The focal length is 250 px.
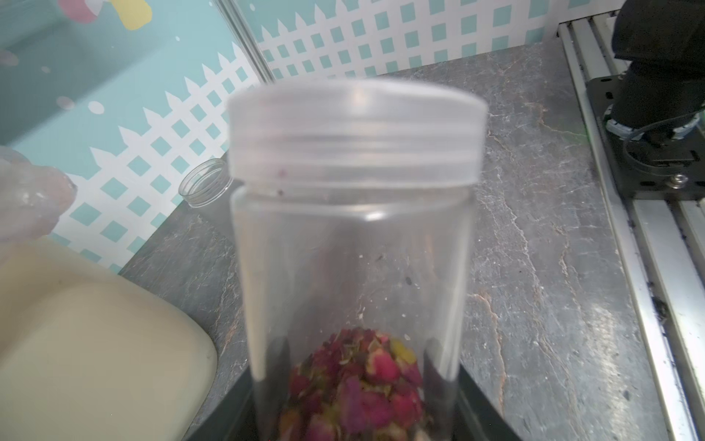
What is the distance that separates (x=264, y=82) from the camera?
771 millimetres

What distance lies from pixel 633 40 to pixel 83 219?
0.80m

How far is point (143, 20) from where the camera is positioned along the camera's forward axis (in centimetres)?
50.8

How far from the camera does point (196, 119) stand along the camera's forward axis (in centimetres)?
61.2

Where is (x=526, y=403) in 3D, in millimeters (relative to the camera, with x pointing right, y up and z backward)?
(121, -127, -176)

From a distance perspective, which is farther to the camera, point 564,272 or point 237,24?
point 237,24

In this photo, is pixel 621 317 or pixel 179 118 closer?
pixel 621 317

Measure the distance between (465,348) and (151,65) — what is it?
739 millimetres

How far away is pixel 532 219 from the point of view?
255 millimetres

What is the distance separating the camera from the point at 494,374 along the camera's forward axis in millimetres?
191

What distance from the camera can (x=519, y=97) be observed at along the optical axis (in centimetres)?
37.7

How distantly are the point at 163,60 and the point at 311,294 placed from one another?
71.3cm

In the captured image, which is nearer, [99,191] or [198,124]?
[99,191]

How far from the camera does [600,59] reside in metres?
0.36

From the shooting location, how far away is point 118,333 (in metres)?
0.17

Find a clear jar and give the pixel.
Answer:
(354, 267)

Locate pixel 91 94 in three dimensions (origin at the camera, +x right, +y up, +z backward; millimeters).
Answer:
(-485, 205, -450)

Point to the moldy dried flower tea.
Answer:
(354,389)

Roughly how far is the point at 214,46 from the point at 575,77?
77.5cm
